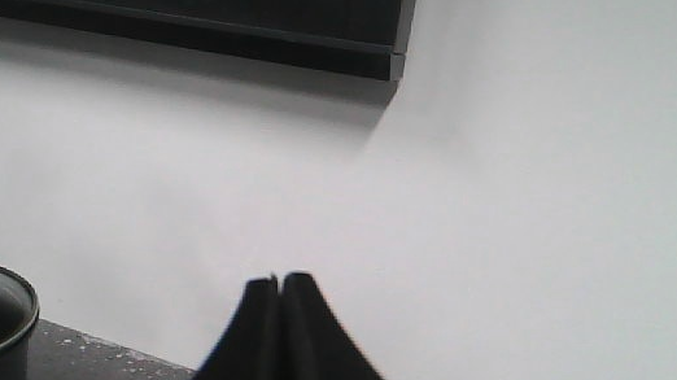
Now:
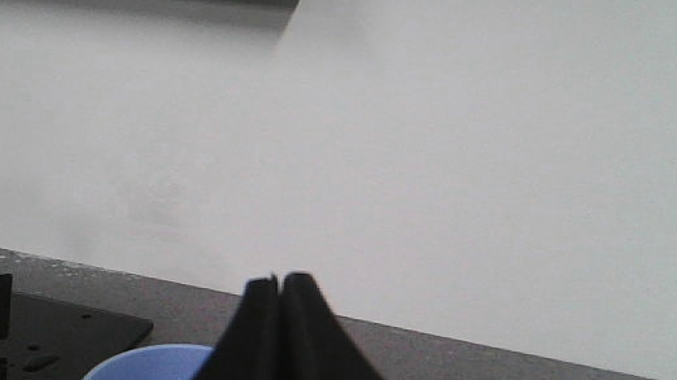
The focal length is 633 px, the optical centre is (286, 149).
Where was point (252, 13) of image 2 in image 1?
[339, 108]
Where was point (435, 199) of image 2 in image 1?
[543, 334]
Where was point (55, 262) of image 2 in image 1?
[119, 351]
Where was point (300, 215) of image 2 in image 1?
[383, 333]
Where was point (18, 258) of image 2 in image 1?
[83, 344]
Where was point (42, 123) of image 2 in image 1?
[112, 205]
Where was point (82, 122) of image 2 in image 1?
[153, 208]
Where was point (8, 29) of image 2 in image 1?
[82, 105]
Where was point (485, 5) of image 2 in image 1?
[619, 120]
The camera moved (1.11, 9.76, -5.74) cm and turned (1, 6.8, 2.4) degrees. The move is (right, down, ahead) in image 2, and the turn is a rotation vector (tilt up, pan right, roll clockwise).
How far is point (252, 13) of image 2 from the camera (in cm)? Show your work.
Match in image 1: (339, 108)
Lens distortion: small
Without the rotation = (339, 108) rotated by (-1, -6.8, -2.4) degrees = (262, 119)
Parallax in y = 119 - 13 = 106 px
Pixels from centre = 119 - 149 = -30 px
Depth = (focal length * move down - pixels from centre * move ahead) / parallax = (633 * 9.76 - (-30) * (-5.74)) / 106 = (6178.08 - 172.2) / 106 = 6005.88 / 106 = 56.7 cm
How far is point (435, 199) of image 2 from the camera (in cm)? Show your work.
Match in image 1: (543, 334)
Lens distortion: small
Without the rotation = (543, 334) rotated by (-1, -6.8, -2.4) degrees = (468, 329)
Parallax in y = 329 - 199 = 130 px
Pixels from centre = 329 - 149 = 180 px
Depth = (focal length * move down - pixels from centre * move ahead) / parallax = (633 * 9.76 - 180 * (-5.74)) / 130 = (6178.08 - (-1033.2)) / 130 = 7211.28 / 130 = 55.5 cm
